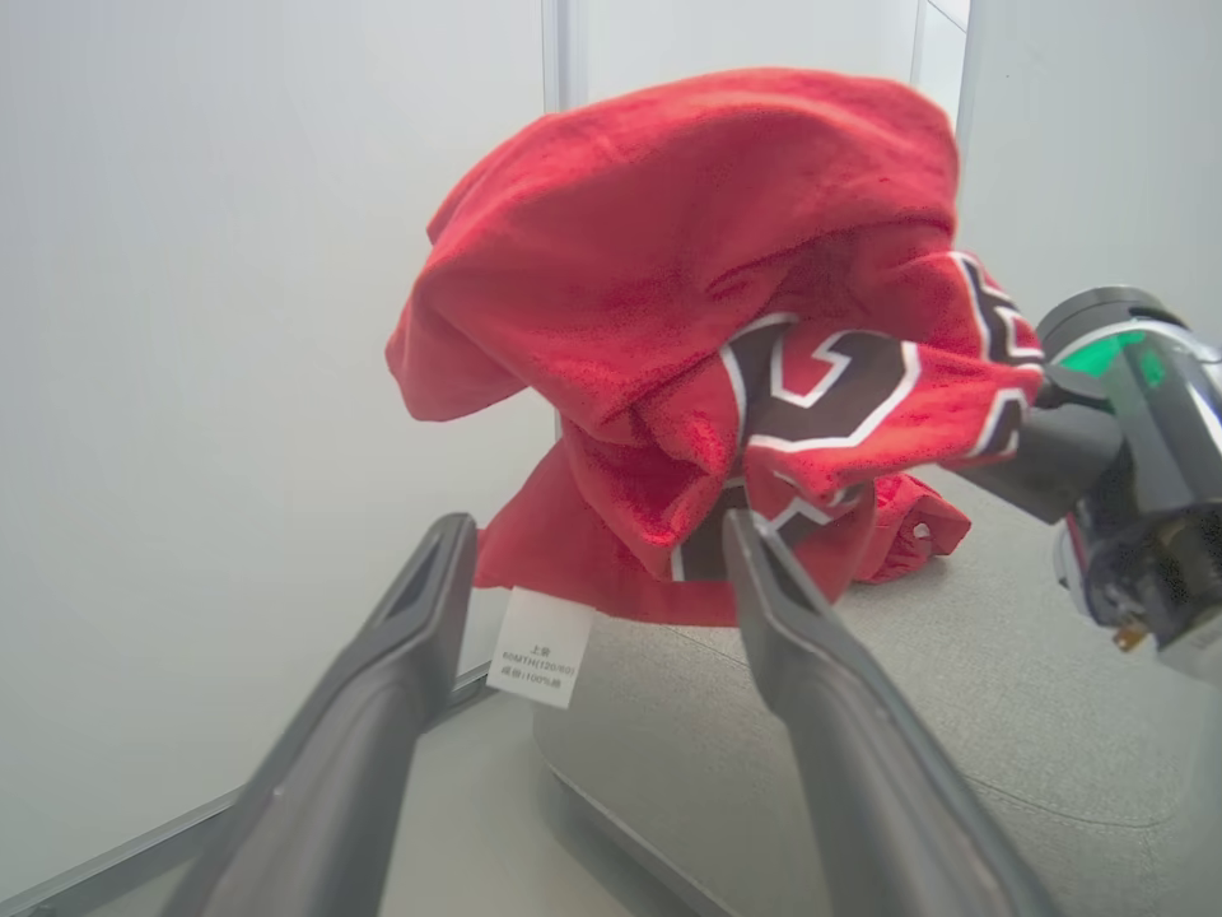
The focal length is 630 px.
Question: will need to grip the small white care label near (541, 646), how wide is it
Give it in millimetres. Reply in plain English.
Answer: The small white care label near (541, 646) measures 23 millimetres across.

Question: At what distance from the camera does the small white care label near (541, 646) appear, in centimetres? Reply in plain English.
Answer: The depth of the small white care label near (541, 646) is 16.7 centimetres.

